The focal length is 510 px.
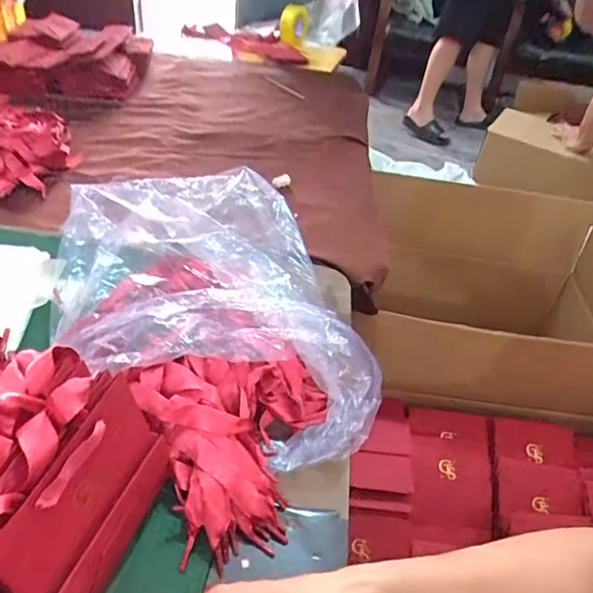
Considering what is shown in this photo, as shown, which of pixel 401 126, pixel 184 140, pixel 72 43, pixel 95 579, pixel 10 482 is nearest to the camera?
pixel 10 482

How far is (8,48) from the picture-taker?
1.199m

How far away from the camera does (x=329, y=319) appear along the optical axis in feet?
1.624

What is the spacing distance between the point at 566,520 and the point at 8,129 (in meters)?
1.068

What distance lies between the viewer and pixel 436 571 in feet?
1.120

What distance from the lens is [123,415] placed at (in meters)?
0.375

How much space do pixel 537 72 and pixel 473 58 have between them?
24.5 centimetres

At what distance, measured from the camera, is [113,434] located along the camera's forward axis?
1.209ft

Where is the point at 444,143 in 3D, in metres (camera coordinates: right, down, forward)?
(0.681, -0.706, 2.337)

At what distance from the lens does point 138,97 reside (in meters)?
1.198

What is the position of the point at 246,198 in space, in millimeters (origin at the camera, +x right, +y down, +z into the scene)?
(-67, -133, 686)

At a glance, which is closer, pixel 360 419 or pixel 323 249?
pixel 360 419

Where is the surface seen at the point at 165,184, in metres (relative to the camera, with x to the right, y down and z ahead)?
(-0.189, -0.162, 0.735)

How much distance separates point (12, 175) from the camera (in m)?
0.807

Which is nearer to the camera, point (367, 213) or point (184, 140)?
point (184, 140)

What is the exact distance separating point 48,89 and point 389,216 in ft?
2.715

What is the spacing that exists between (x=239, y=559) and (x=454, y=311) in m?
1.137

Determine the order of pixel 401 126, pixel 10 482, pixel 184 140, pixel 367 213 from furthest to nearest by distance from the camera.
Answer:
pixel 401 126
pixel 367 213
pixel 184 140
pixel 10 482

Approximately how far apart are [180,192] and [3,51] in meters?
0.816

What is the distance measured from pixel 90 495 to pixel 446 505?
59.9cm

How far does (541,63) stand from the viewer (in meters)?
1.909

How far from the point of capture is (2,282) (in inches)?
24.39
